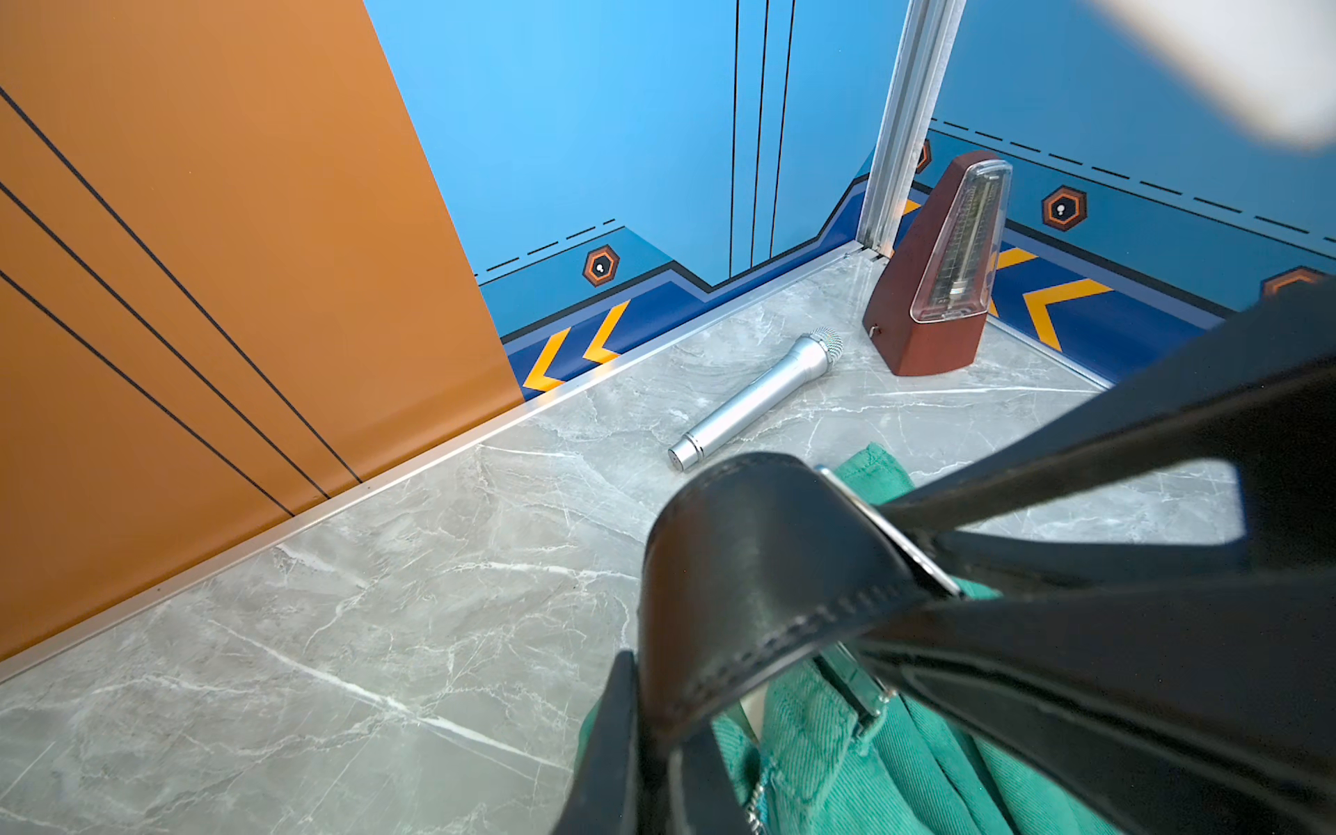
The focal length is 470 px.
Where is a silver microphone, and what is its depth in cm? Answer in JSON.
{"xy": [818, 346], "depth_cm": 51.6}
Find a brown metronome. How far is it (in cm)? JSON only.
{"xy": [925, 317], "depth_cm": 49.6}
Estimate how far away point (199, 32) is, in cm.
28.9
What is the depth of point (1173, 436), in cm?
7.5
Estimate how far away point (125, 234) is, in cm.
32.2
